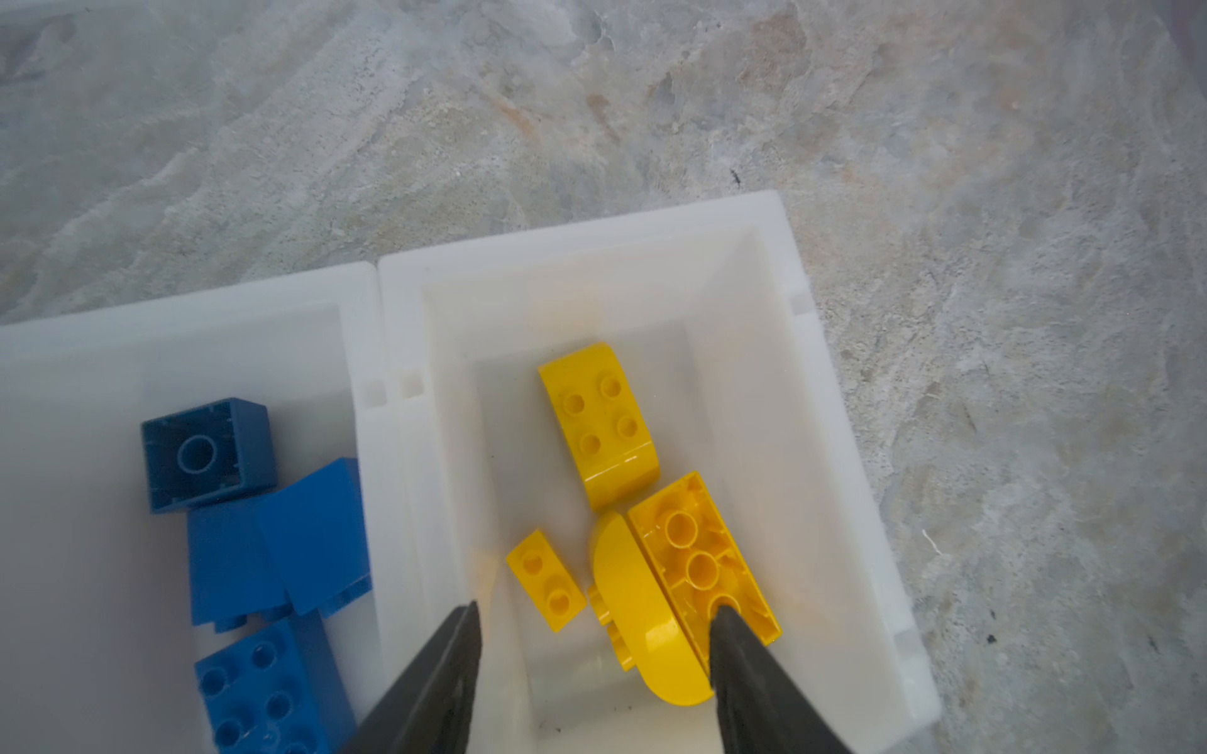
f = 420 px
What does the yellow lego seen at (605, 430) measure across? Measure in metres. Around 0.031 metres.
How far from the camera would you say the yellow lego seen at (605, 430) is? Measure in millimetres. Around 169 millimetres.
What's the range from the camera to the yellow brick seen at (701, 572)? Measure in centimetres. Around 16.2 centimetres.
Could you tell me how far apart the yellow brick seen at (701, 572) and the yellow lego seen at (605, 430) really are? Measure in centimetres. Around 6.2 centimetres.
